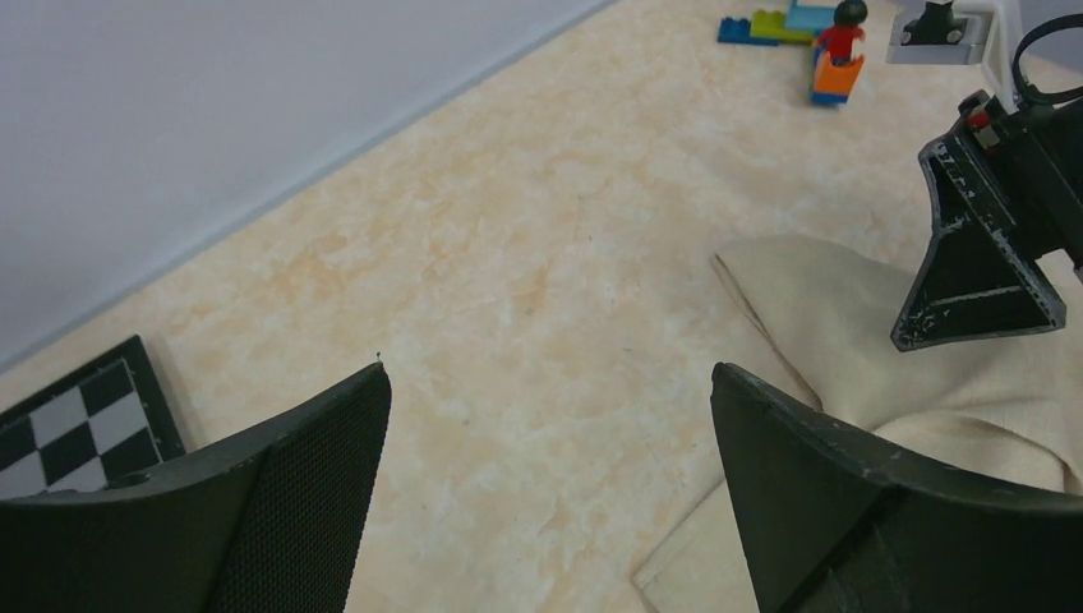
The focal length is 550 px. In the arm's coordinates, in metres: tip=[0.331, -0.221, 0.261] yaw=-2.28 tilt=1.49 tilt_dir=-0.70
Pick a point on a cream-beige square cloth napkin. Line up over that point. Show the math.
Cream-beige square cloth napkin: at (972, 402)
Going straight down, the gripper lands at: (595, 558)
Offset right in the picture ≈ 0.224 m
Offset up in the picture ≈ 0.068 m
Picture right, in the arm's axes = (cos(yaw), sin(yaw)) = (cos(-2.28), sin(-2.28)) = (-0.651, -0.759)
Picture up, in the arm's axes = (-sin(yaw), cos(yaw)) = (0.759, -0.651)
Move = offset right × picture right + offset up × picture up = 0.224 × (-0.651, -0.759) + 0.068 × (0.759, -0.651) = (-0.094, -0.214) m
Target = tip + move = (0.331, -0.221) + (-0.094, -0.214) = (0.237, -0.435) m
Length of the move = √((-0.094)² + (-0.214)²) = 0.234 m
Lined up before moving (within 0.02 m)? 0.234 ≥ 0.02, so no
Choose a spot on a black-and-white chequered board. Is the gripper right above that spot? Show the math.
Black-and-white chequered board: at (88, 433)
Going straight down, the gripper lands at: (595, 558)
Offset right in the picture ≈ -0.364 m
Offset up in the picture ≈ 0.083 m
Picture right, in the arm's axes = (cos(yaw), sin(yaw)) = (cos(-2.28), sin(-2.28)) = (-0.651, -0.759)
Picture up, in the arm's axes = (-sin(yaw), cos(yaw)) = (0.759, -0.651)
Move = offset right × picture right + offset up × picture up = -0.364 × (-0.651, -0.759) + 0.083 × (0.759, -0.651) = (0.300, 0.222) m
Target = tip + move = (0.331, -0.221) + (0.300, 0.222) = (0.631, 0.001) m
Length of the move = √(0.300² + 0.222²) = 0.373 m
Lined up (within 0.02 m)? 0.373 ≥ 0.02, so no
